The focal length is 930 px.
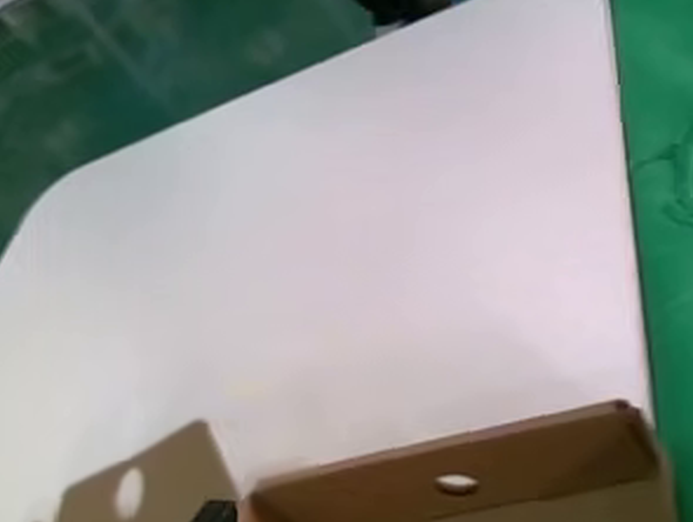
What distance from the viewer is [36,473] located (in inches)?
21.68

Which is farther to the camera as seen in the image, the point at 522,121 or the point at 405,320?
the point at 522,121

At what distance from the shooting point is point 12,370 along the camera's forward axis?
63.5 cm

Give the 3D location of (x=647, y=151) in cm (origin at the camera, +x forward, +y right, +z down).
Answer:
(46.2, 15.6, -5.6)

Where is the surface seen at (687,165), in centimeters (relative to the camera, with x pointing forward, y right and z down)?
(44.1, 16.9, -4.7)

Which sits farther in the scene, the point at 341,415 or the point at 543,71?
the point at 543,71

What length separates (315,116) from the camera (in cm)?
63.7

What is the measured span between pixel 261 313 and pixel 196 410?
0.063 metres

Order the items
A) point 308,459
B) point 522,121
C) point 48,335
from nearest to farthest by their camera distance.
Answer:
point 308,459 < point 522,121 < point 48,335

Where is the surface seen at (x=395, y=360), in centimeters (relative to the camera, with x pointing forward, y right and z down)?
(45.7, 2.5, 4.8)

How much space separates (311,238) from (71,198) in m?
0.283

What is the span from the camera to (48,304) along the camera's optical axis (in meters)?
0.667

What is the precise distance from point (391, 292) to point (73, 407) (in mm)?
211

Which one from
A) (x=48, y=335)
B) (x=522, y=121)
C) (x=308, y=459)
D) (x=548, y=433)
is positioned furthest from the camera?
(x=48, y=335)

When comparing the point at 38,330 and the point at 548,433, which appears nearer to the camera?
the point at 548,433

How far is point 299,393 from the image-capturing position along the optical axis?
1.566 ft

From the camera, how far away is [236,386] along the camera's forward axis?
0.506 m

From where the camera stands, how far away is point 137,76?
109.03 inches

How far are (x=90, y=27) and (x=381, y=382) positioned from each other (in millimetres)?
3134

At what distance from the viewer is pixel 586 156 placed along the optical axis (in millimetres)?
478

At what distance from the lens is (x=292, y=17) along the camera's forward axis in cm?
244.2

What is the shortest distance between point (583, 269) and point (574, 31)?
0.613 feet

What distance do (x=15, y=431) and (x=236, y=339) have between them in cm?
15.8
